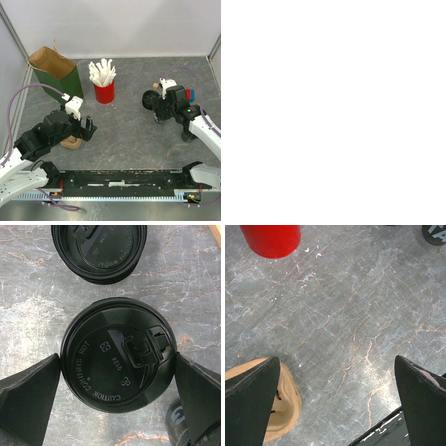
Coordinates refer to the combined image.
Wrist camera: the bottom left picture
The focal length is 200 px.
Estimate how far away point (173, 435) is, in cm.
24.1
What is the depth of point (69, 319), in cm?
26.3
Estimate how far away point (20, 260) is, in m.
0.251
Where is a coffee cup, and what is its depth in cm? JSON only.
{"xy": [118, 358], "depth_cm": 14.0}
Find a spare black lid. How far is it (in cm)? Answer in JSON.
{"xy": [99, 245], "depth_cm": 20.6}
